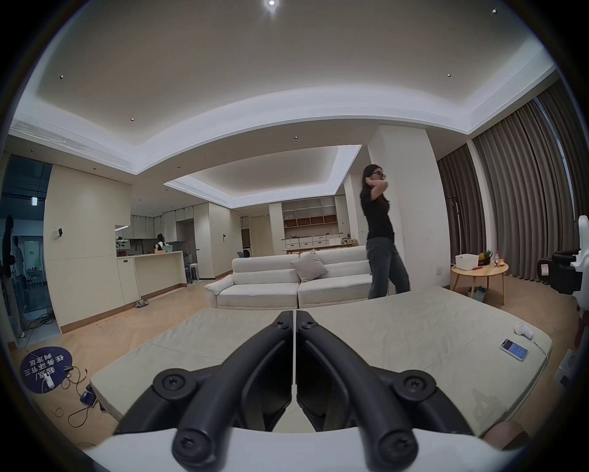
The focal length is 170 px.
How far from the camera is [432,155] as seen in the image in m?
1.764

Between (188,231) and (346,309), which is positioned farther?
(188,231)

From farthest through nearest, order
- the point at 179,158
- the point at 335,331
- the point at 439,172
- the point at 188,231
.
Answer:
the point at 188,231 → the point at 439,172 → the point at 179,158 → the point at 335,331

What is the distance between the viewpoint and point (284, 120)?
1828 mm

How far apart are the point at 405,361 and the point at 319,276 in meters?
2.066

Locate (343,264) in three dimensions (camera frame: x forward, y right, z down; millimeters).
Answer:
(2556, 733, 426)

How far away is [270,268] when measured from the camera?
275.8 centimetres

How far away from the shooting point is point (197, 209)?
16.203 feet

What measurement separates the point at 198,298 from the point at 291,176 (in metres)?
3.760

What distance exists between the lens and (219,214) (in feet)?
18.261

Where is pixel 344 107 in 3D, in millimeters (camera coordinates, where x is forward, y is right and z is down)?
(1777, 630, -1648)

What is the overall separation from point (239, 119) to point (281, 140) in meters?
0.659

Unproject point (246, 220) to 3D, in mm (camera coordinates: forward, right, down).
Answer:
(6987, -1991, -666)

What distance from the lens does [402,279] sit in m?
1.502

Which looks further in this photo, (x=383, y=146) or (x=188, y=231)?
(x=188, y=231)

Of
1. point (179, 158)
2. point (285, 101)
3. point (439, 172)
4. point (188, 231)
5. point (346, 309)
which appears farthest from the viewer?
point (188, 231)

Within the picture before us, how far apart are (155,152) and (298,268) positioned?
300.9 cm

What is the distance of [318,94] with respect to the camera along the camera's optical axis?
5.584 feet

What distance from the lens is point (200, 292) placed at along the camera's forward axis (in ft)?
11.414

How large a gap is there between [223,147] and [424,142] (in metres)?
2.865

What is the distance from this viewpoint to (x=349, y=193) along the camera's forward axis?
417.8 cm

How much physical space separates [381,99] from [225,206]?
555.7 cm
